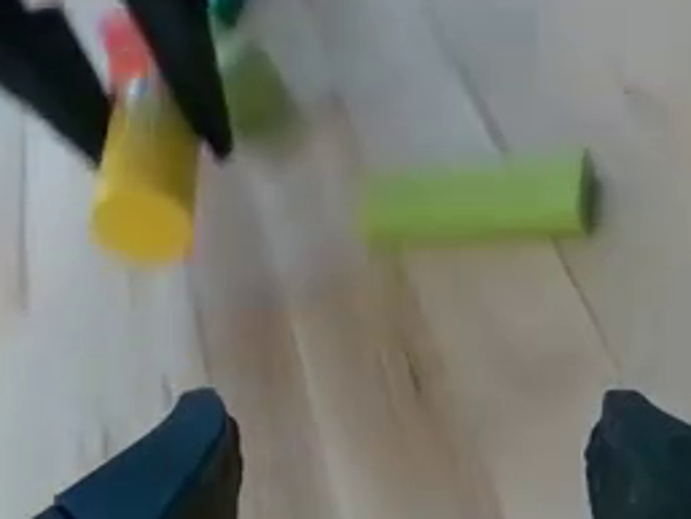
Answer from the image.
Question: If the yellow cylinder at column 146, row 178 and the green bar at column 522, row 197 were packed into a tray keeping their left-to-right order from the photo, which end would the green bar go in, left or right? Return JSON.
Answer: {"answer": "right"}

Question: Should a centred tool travel away from or towards the right side of the frame to grab the yellow cylinder at column 146, row 178? Return JSON.
Answer: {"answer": "away from"}

